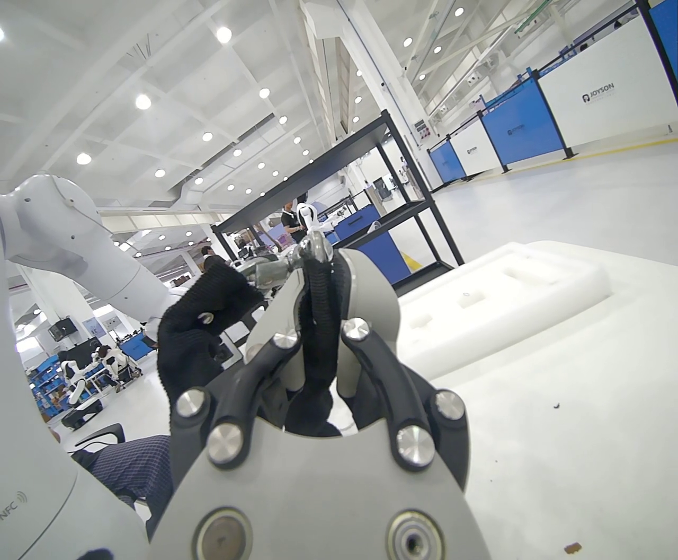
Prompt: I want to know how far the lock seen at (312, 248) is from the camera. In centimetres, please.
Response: 11.6 cm.

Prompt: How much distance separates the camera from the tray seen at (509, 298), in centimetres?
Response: 35.1 cm.

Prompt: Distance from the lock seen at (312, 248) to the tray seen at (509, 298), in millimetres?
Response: 364 mm.

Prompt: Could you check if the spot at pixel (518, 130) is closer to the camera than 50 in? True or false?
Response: False.

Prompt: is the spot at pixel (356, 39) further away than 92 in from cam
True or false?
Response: True.

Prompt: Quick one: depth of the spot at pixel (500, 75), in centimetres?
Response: 470.4 cm.

